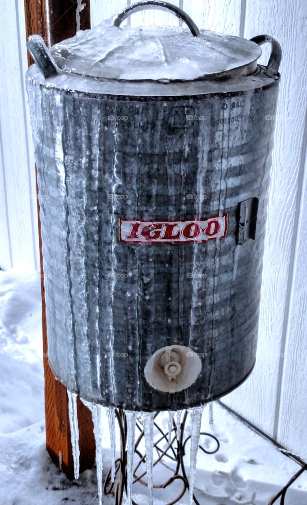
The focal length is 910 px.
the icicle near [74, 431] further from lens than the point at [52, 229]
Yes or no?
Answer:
yes
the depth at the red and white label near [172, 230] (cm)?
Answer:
136.3
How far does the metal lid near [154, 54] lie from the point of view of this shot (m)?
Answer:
1.370
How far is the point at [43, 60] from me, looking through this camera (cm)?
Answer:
137.1
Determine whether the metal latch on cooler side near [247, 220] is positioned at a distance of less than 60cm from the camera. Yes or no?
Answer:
no
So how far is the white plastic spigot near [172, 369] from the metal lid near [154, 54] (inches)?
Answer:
19.2
